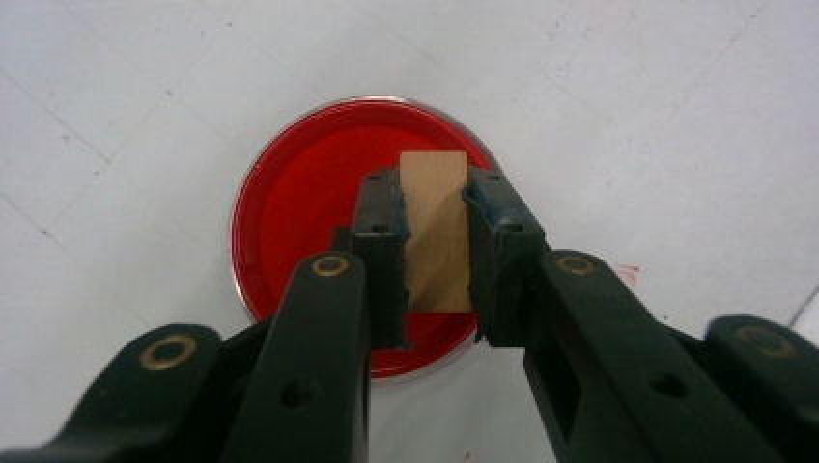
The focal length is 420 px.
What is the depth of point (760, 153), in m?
0.123
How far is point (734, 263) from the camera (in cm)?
12.0
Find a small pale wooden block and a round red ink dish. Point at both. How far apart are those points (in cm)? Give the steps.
Small pale wooden block: pixel (433, 168), depth ≈ 9.9 cm
Round red ink dish: pixel (344, 139), depth ≈ 11.8 cm
Difference in the image plane ≈ 2.6 cm
Depth difference = 11.8 - 9.9 = 1.9 cm
Distance = sqrt(difference in the image plane^2 + depth difference^2) = sqrt(2.6^2 + 1.9^2) = 3.2 cm
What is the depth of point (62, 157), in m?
0.137
